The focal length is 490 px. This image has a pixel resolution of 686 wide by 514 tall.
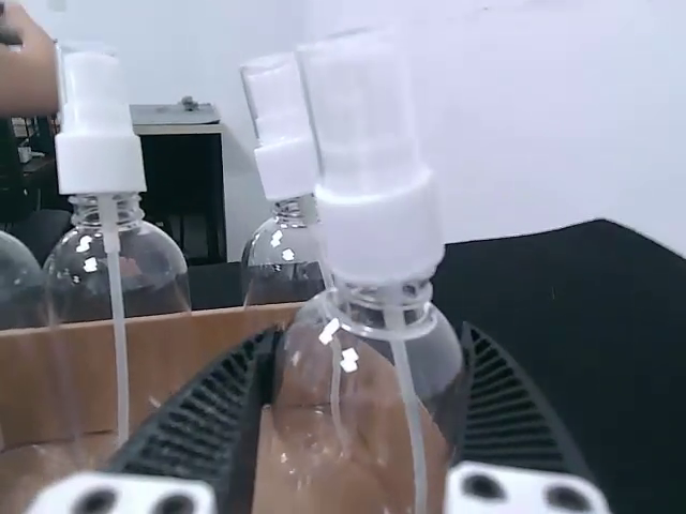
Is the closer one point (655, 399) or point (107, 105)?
point (107, 105)

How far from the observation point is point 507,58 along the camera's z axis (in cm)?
66.3

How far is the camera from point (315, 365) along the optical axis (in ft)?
0.332

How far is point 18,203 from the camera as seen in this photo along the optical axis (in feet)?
2.693

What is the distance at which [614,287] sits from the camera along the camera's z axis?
12.36 inches

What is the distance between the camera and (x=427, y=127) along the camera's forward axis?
34.94 inches

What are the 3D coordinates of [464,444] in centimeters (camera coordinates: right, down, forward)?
(2.2, 3.4, 8.5)

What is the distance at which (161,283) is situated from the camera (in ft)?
0.514

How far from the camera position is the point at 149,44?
150.9cm

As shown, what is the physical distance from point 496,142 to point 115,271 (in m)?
0.651

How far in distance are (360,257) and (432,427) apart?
42 mm

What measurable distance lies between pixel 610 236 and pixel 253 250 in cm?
32.4

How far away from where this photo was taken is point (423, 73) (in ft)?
2.864

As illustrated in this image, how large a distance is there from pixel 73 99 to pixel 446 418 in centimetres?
13.0

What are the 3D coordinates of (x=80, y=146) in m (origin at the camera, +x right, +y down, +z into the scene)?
(-0.072, -0.029, 0.138)

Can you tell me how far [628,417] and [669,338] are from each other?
0.080m

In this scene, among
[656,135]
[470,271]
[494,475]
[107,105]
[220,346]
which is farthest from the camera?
[656,135]

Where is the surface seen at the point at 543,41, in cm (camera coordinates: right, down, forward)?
(25.2, -25.5, 59.6)

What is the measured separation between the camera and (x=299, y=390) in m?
0.105

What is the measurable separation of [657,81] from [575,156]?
121 mm

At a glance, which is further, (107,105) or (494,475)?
(107,105)

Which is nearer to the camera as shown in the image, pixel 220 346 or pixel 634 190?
pixel 220 346

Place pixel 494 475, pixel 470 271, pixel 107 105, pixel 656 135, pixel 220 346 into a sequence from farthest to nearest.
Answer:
pixel 656 135, pixel 470 271, pixel 220 346, pixel 107 105, pixel 494 475
